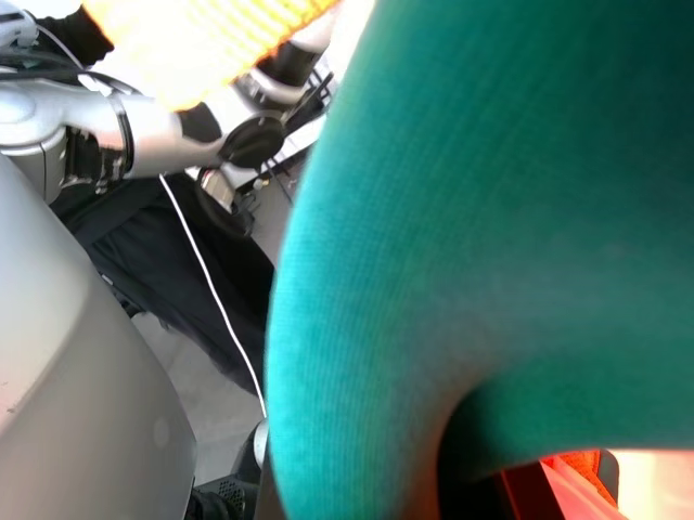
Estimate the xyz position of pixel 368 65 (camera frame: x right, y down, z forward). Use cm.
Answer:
(0.3, -2.0, 4.3)

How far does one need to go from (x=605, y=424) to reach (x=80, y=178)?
37.2 centimetres

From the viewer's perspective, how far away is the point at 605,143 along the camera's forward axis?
47 millimetres

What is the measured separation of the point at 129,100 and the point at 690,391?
392 millimetres

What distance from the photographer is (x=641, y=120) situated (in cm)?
4.6

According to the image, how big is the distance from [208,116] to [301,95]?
0.287 feet

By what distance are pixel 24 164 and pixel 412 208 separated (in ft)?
1.06

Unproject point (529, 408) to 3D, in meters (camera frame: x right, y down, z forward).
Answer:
(0.027, 0.022, 0.061)

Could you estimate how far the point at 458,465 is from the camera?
64 mm

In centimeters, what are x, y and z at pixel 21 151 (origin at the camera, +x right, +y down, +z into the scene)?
(-21.0, -7.1, 27.7)

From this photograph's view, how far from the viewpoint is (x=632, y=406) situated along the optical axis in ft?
0.20

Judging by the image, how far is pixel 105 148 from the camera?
330 mm

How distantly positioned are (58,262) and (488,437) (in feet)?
0.82

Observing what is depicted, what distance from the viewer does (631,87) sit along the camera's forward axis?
0.146 ft

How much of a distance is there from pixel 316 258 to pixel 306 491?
30mm

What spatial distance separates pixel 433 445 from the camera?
59 mm

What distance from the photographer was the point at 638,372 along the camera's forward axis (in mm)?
58

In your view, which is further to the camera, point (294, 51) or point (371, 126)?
point (294, 51)

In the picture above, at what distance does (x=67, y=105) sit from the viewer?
0.31 m

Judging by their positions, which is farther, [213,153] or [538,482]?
[213,153]

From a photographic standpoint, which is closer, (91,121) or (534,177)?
(534,177)
